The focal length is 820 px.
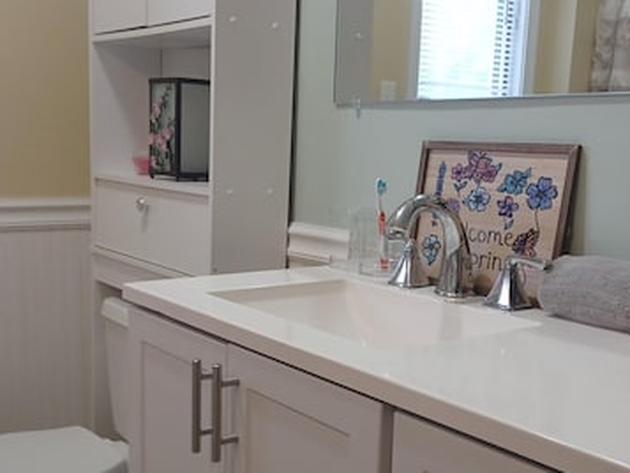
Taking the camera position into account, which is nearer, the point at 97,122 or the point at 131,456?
the point at 131,456

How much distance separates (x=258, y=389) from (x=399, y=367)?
238 millimetres

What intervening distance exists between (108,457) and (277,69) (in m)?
0.87

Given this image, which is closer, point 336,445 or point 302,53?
point 336,445

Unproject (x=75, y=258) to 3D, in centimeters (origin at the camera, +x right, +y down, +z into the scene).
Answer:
(-63, 6, 217)

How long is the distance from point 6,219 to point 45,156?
0.62 feet

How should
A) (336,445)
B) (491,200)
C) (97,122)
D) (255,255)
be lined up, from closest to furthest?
(336,445) < (491,200) < (255,255) < (97,122)

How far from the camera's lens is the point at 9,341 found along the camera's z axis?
2.08 m

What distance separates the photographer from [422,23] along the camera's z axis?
1.56m

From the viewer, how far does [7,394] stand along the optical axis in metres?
2.09

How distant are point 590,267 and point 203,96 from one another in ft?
3.32

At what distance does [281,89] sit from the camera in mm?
1685

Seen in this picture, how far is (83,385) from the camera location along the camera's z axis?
7.28 feet

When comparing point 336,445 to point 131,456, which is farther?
point 131,456

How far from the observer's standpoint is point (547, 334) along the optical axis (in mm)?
1077

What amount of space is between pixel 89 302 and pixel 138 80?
1.97 feet

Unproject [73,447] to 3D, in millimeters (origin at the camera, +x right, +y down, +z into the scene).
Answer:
(-517, 450, 1724)

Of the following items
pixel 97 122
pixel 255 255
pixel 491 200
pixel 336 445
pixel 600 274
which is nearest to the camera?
pixel 336 445

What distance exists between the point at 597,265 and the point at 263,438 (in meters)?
0.51

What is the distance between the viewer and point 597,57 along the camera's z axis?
4.05 feet

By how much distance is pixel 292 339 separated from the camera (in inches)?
39.2

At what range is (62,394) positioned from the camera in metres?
2.18

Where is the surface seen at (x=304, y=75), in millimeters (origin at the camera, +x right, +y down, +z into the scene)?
(-22, -328, 1710)
